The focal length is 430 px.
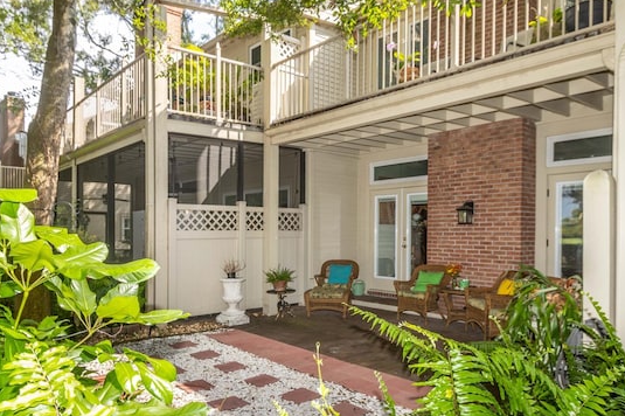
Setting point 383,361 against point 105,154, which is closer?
point 383,361

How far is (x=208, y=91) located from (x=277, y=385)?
5735 mm

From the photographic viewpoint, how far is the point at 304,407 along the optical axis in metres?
3.65

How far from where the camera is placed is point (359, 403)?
374 cm

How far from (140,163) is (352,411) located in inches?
346

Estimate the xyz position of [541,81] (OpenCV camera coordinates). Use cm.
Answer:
(225, -125, 429)

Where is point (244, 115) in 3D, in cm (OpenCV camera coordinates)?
(-130, -178, 825)

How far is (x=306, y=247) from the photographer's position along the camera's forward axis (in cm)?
833

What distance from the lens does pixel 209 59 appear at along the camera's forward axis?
7.78 m

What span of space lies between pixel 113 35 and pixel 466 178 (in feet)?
26.5

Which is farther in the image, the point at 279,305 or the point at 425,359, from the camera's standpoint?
the point at 279,305

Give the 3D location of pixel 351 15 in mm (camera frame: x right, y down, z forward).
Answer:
(444, -2221, 4972)

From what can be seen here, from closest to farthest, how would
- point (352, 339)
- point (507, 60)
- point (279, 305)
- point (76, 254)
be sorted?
point (76, 254), point (507, 60), point (352, 339), point (279, 305)

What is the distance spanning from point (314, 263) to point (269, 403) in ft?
15.3

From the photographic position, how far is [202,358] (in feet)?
16.5

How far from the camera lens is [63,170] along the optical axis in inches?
474

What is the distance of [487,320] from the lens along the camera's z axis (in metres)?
5.49

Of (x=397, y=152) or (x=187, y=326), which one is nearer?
(x=187, y=326)

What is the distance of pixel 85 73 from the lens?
487 inches

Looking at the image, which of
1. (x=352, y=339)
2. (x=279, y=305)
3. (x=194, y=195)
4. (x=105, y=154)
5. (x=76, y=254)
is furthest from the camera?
(x=194, y=195)

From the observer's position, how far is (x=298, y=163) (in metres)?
8.31

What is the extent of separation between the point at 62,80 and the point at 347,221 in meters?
5.58

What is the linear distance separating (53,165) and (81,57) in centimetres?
931
